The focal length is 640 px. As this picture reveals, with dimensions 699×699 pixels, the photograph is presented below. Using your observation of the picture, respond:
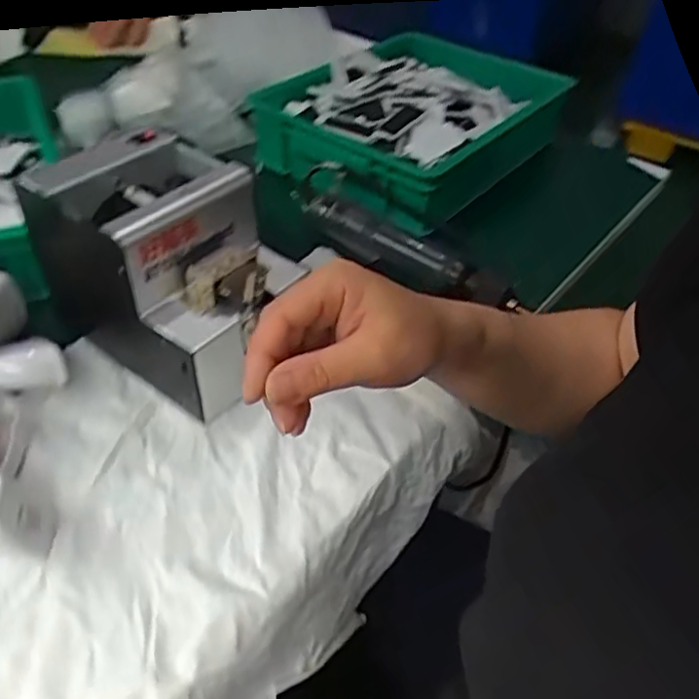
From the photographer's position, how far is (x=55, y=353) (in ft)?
1.540

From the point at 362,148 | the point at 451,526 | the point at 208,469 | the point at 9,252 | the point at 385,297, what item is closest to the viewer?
the point at 385,297

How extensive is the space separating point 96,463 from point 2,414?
6.9 cm

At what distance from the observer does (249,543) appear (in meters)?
0.409

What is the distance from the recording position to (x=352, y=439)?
18.50 inches

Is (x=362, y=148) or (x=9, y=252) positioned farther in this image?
(x=362, y=148)

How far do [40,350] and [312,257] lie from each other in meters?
0.254

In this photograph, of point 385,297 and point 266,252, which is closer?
point 385,297

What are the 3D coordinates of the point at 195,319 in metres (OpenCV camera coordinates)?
(-0.107, -0.021, 0.444)

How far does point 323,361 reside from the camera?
0.311 m

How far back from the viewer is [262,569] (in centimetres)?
40.0

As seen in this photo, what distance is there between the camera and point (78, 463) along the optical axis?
44.5cm

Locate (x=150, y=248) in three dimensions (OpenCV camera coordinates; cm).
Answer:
(-13.2, -6.7, 42.2)

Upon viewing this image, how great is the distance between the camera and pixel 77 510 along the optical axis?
422 mm

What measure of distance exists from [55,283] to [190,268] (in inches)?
6.70

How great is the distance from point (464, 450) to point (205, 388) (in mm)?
213

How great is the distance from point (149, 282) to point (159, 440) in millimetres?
113

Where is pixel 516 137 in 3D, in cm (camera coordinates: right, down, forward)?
(18.9, -24.0, 72.2)

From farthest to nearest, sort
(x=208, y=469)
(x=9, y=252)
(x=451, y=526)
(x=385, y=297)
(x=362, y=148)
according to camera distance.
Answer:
1. (x=362, y=148)
2. (x=451, y=526)
3. (x=9, y=252)
4. (x=208, y=469)
5. (x=385, y=297)

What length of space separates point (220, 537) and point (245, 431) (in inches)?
3.77

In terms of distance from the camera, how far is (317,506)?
432mm

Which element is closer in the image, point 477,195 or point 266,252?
point 266,252

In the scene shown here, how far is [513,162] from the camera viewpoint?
74.3 cm
